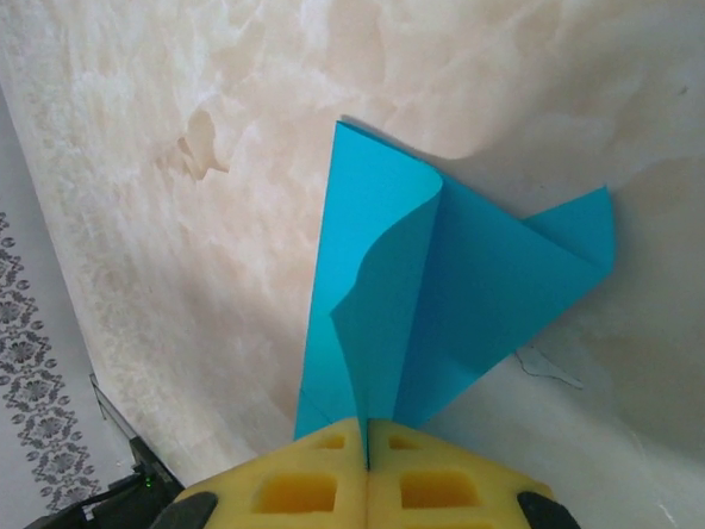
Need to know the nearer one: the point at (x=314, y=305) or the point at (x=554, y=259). the point at (x=554, y=259)
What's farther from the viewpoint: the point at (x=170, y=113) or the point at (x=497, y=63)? the point at (x=170, y=113)
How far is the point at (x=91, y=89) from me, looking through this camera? 29.5 cm
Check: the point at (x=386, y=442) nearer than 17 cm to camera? yes
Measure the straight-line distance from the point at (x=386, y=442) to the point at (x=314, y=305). 8.7 cm
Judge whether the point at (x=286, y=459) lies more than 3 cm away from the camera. yes
